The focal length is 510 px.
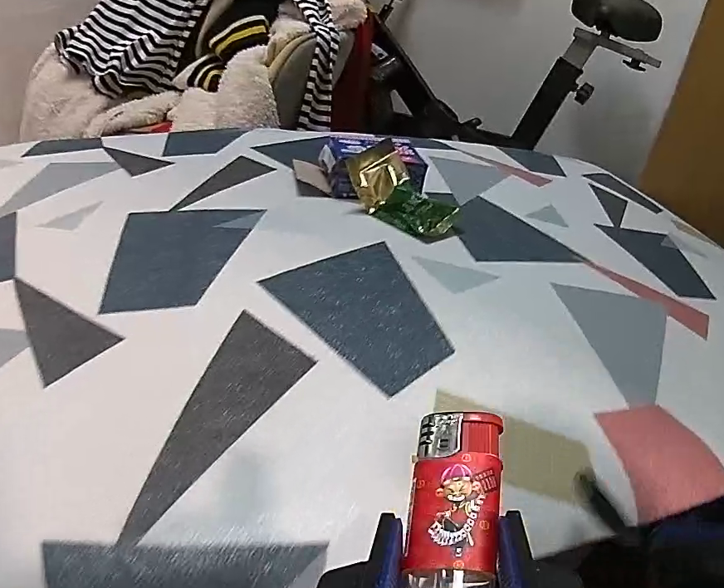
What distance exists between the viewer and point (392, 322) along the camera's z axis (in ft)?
1.007

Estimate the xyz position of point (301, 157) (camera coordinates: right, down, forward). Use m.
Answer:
(-0.070, -0.153, 0.556)

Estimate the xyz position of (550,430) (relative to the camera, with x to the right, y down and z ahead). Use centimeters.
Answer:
(9.6, 6.9, 24.3)

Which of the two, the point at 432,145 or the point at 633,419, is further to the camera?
the point at 432,145

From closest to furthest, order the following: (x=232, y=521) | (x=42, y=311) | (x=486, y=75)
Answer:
(x=232, y=521) < (x=42, y=311) < (x=486, y=75)

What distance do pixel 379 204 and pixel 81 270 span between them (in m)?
0.243

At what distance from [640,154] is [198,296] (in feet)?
4.273

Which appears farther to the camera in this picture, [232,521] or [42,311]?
[42,311]

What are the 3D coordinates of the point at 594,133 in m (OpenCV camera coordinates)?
(0.612, -0.470, 1.265)

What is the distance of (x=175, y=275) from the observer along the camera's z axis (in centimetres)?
32.6

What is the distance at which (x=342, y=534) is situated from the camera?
7.27 inches

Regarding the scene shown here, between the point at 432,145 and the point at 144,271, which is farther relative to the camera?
the point at 432,145

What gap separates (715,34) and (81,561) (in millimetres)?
929

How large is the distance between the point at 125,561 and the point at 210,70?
0.823m

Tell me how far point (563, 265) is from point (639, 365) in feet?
0.422

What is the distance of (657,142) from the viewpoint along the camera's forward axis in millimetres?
717

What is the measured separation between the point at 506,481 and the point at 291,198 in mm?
318

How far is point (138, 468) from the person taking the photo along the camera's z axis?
0.198m

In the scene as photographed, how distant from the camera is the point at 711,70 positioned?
61.1 centimetres

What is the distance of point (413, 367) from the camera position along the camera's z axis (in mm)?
273

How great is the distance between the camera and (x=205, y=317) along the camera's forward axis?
0.291 meters

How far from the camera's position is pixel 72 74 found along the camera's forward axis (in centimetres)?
80.2

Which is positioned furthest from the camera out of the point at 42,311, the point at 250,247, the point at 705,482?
the point at 250,247
